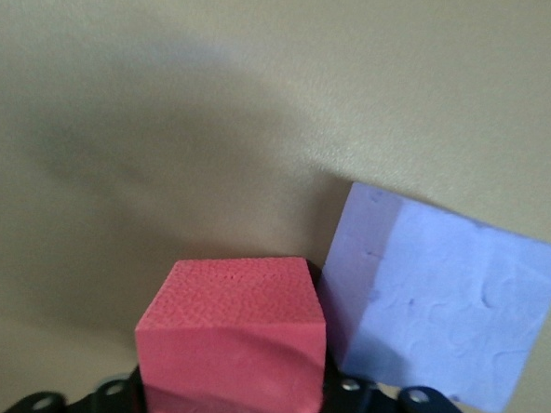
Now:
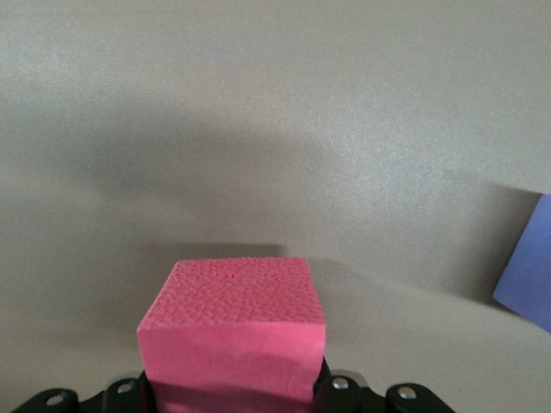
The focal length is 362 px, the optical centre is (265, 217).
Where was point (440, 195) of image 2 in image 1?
[275, 107]
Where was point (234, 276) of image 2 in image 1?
moved
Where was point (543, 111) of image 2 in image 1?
[409, 38]
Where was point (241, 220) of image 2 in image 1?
[27, 74]
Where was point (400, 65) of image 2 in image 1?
out of view
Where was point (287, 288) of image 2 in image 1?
moved
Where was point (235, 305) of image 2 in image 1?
moved
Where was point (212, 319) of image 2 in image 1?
moved
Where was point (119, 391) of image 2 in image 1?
on the gripper
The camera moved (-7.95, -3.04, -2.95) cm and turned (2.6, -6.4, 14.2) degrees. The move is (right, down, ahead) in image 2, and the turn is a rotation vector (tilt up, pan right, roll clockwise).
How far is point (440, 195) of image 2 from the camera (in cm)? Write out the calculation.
Same point in image 1: (275, 107)
Lens distortion: small
Without the rotation = (275, 107) rotated by (-2.6, 6.4, -14.2) degrees = (290, 120)
Shift in x = 290 - 440 = -150 px
Pixels from centre = 290 - 265 = 25 px
Depth = (focal length × move right - pixels from centre × move ahead) / shift = (362 × (-7.95) - 25 × (-2.95)) / (-150) = (-2877.9 - (-73.75)) / (-150) = -2804.15 / (-150) = 18.7 cm
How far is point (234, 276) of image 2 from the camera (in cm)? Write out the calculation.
Same point in image 1: it moved, so can't triangulate
Depth ≈ 13.8 cm
